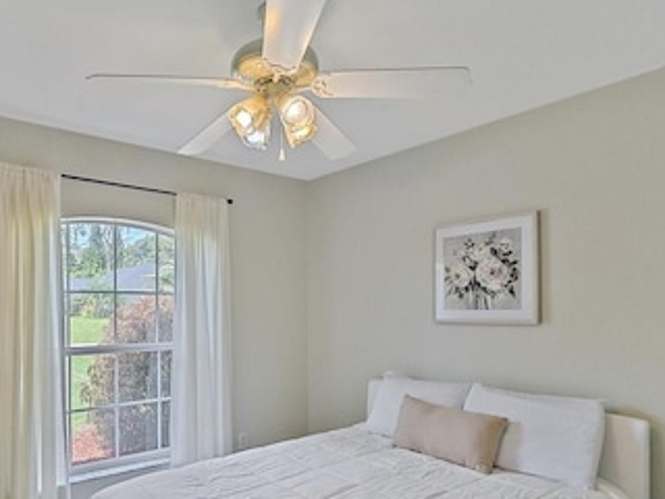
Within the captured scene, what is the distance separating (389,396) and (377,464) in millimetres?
734

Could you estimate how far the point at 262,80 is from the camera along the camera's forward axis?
187 centimetres

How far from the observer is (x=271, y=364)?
3.97m

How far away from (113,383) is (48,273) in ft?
3.07

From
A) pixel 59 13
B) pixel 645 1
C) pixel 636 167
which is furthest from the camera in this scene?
pixel 636 167

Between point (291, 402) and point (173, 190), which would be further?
point (291, 402)

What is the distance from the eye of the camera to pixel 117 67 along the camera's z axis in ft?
7.23

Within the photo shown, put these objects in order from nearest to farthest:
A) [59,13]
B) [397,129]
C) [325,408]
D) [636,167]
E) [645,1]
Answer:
[59,13], [645,1], [636,167], [397,129], [325,408]

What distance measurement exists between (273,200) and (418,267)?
1368 millimetres

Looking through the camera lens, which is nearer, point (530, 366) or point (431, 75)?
point (431, 75)

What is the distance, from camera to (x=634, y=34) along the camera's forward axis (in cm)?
244

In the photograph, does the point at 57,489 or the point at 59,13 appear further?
the point at 57,489

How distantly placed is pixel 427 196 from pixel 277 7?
2307 millimetres

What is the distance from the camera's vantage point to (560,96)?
9.94 ft

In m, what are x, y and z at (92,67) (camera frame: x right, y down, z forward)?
(-1.16, -0.85, 2.20)

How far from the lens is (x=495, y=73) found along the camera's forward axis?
8.78ft

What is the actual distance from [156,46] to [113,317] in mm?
1878

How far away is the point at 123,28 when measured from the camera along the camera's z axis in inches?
76.1

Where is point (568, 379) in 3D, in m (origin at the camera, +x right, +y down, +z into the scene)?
(1.25, 0.75, 2.90)

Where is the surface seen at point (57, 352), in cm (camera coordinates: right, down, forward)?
(-171, 64, 263)

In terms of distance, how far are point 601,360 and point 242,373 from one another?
237 cm

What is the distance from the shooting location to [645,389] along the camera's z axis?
8.77 ft

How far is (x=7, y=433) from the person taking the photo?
233 centimetres
